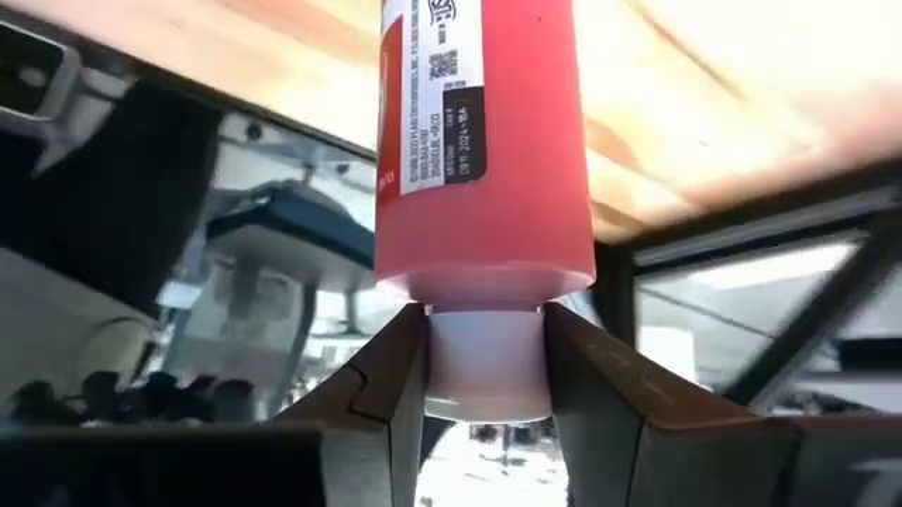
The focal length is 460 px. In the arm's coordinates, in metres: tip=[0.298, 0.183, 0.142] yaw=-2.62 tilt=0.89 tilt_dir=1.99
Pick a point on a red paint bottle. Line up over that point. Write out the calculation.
Red paint bottle: pixel (481, 141)
Spot straight below the gripper: above the picture
Offset right in the picture ≈ -0.009 m
Offset up in the picture ≈ 0.031 m (as if seen from straight overhead; perspective puts the point's pixel below the landing spot)
Picture right, in the arm's axes = (cos(yaw), sin(yaw)) = (cos(-2.62), sin(-2.62)) = (-0.867, -0.498)
Picture up, in the arm's axes = (-sin(yaw), cos(yaw)) = (0.498, -0.867)
Move = offset right * picture right + offset up * picture up = -0.009 * (-0.867, -0.498) + 0.031 * (0.498, -0.867) = (0.023, -0.022) m
Target = tip + move = (0.298, 0.183) + (0.023, -0.022) = (0.321, 0.161) m
Distance to move = sqrt(0.023^2 + (-0.022)^2) = 0.032 m
Lined up before moving (within 0.02 m)? 0.032 >= 0.02, so no
